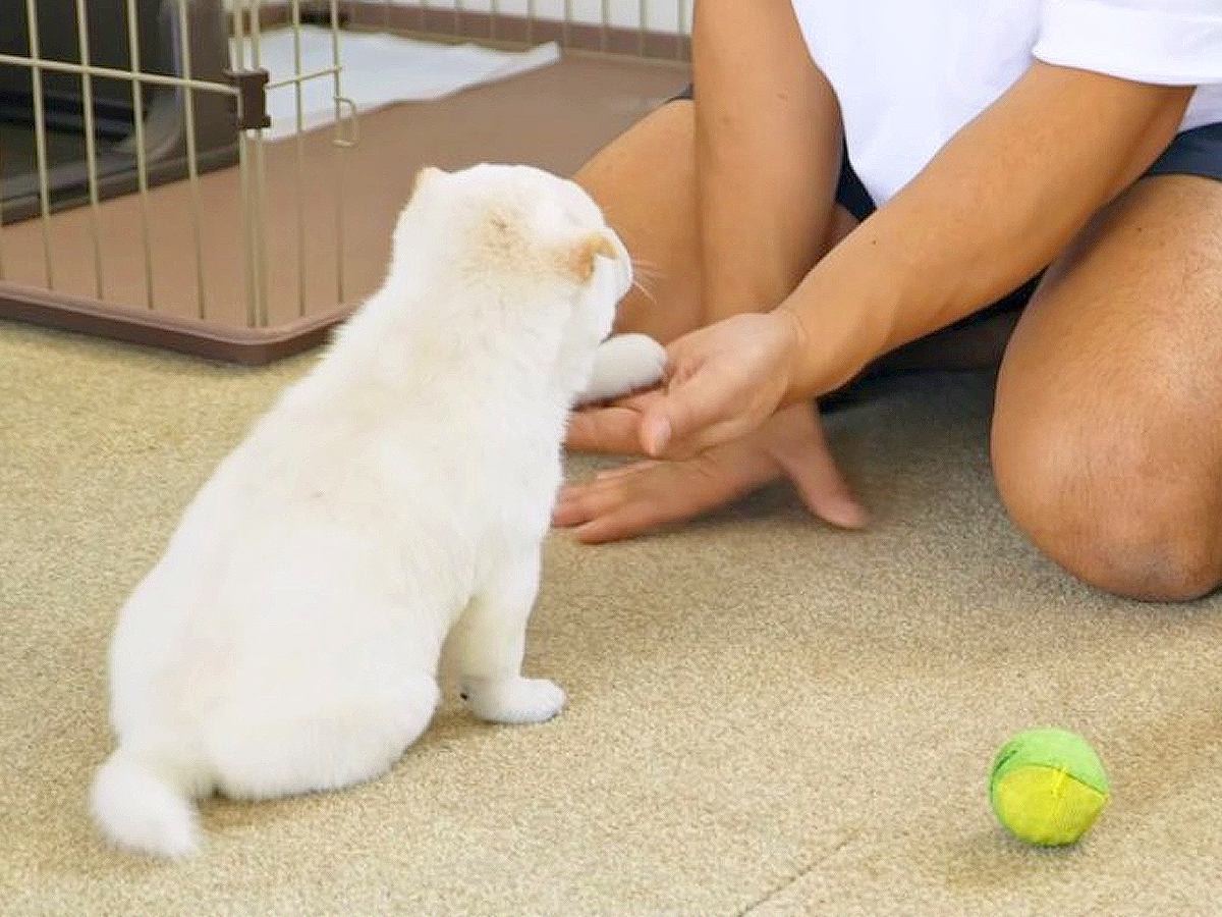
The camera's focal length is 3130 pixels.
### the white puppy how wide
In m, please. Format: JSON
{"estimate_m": 0.19}

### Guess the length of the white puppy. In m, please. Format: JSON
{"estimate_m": 0.37}

